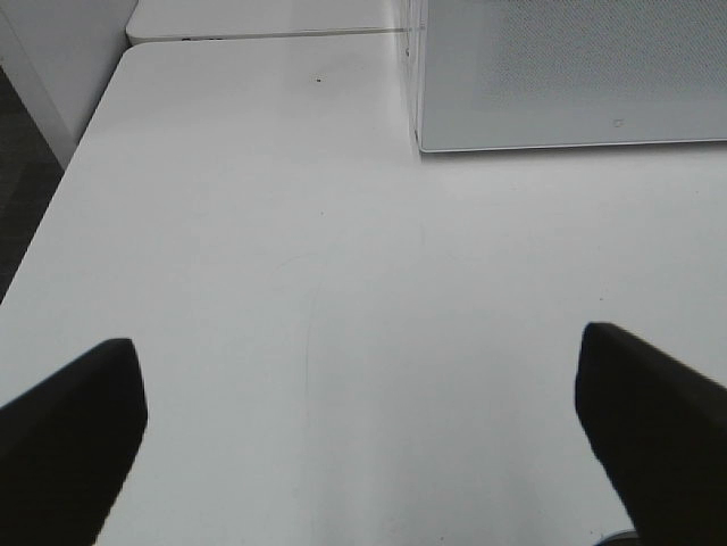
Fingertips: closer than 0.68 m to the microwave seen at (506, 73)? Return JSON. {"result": true}
